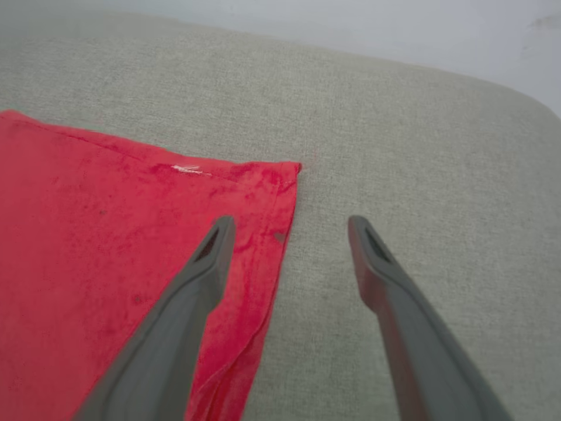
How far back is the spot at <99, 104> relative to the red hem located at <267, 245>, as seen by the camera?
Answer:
4.9cm.
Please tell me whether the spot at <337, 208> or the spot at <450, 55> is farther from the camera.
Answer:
The spot at <450, 55>.
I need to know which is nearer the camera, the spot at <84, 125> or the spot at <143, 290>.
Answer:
The spot at <143, 290>.
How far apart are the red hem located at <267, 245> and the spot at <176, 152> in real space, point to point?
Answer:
9.9cm.
